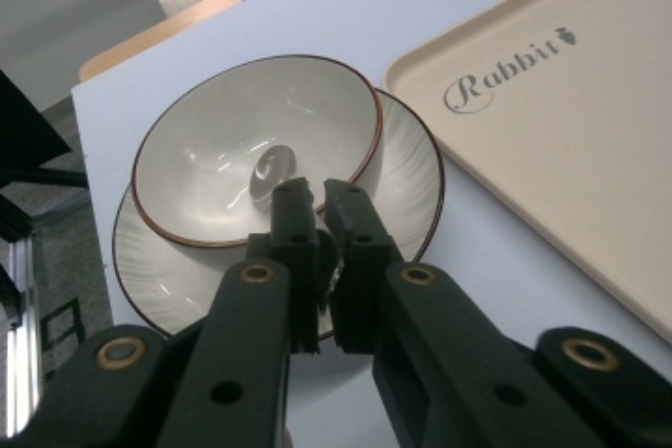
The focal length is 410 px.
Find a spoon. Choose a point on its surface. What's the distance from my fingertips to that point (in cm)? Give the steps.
Where the fingertips would meet: at (305, 206), depth ~ 10.8 cm
Spoon: at (275, 168), depth ~ 21.3 cm
Ahead = object depth - fingertip depth = 21.3 - 10.8 = 10.5 cm
Right of the fingertips ~ -1.1 cm
Down from the fingertips ~ -2.4 cm
Straight-line distance = sqrt(ahead**2 + right**2 + down**2) = sqrt(10.5**2 + (-1.1)**2 + (-2.4)**2) = 10.8 cm
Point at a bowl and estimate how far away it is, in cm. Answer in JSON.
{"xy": [294, 101], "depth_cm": 21.4}
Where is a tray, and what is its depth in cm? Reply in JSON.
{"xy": [542, 88], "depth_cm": 24.6}
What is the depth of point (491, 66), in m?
0.269
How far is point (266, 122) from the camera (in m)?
0.220
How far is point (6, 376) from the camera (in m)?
1.042
